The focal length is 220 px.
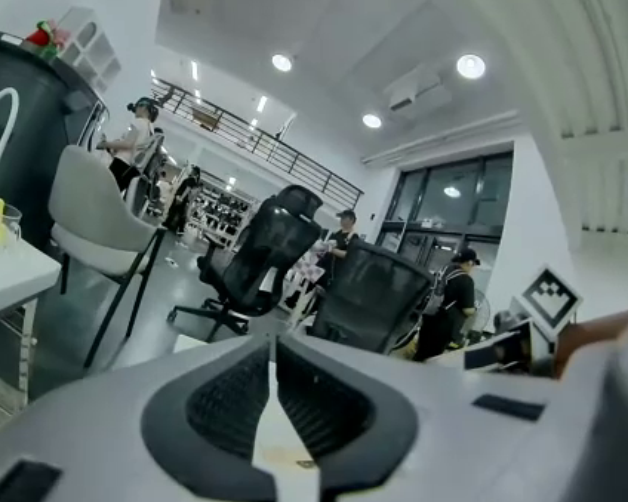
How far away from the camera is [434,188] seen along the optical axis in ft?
18.392

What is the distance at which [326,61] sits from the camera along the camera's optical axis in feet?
16.036

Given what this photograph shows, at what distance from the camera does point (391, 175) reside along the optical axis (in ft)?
21.286

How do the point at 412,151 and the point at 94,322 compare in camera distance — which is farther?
the point at 412,151

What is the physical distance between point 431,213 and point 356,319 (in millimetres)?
5167

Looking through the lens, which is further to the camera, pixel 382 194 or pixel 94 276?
pixel 382 194

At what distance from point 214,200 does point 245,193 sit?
0.924 m

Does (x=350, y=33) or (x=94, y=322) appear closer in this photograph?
(x=94, y=322)

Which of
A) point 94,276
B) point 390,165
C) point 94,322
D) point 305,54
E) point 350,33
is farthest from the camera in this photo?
point 390,165

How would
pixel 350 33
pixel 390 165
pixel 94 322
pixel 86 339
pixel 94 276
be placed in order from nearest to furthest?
pixel 86 339, pixel 94 322, pixel 94 276, pixel 350 33, pixel 390 165

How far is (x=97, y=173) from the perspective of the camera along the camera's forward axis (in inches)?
17.46

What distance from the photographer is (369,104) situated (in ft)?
19.144

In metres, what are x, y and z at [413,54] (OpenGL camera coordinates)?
(2.471, 4.281, -3.855)

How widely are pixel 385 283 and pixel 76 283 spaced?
1.820 meters

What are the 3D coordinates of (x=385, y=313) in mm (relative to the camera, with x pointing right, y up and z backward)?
(399, -344, -1236)

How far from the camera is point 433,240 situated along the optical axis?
200.66 inches

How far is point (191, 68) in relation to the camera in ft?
15.285

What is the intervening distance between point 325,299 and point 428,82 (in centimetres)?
534.8

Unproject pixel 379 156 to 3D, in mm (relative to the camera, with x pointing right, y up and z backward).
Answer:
(2092, 2843, -6506)

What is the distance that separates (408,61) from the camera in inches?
162.01

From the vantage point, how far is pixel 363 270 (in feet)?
3.928

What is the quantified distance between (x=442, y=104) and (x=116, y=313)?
6598 mm

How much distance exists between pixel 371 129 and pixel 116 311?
769.5 cm
